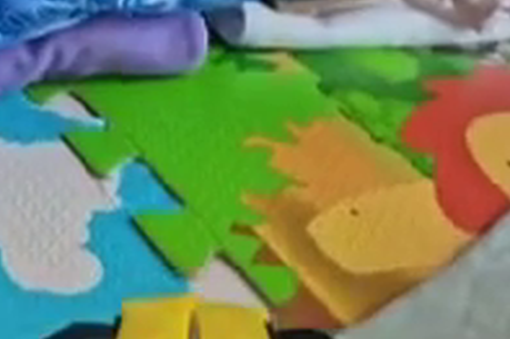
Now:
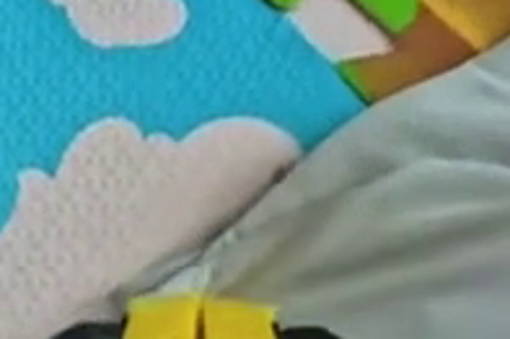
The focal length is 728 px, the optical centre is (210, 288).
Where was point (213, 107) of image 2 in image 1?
out of view
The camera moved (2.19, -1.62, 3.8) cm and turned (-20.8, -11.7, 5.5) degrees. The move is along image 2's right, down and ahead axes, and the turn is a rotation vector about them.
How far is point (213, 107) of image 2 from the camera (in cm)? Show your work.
In image 1: out of view, so can't triangulate
Depth by eye ≈ 27.4 cm
